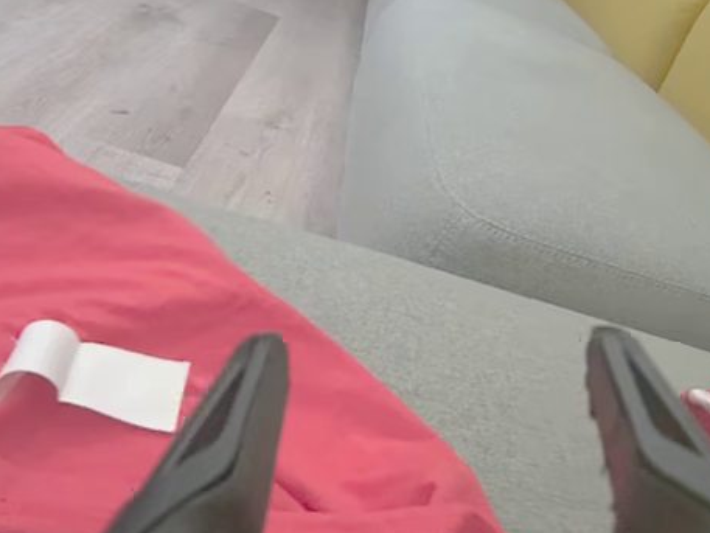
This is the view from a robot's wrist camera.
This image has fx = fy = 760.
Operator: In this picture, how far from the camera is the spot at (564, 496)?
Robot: The depth is 11 inches.
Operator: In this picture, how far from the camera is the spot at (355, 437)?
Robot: The depth is 10 inches.
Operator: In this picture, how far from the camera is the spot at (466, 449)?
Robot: The depth is 12 inches.
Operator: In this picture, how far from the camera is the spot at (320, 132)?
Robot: The depth is 65 inches.
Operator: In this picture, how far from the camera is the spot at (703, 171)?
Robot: The depth is 37 inches.
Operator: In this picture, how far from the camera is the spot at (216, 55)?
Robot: The depth is 73 inches.
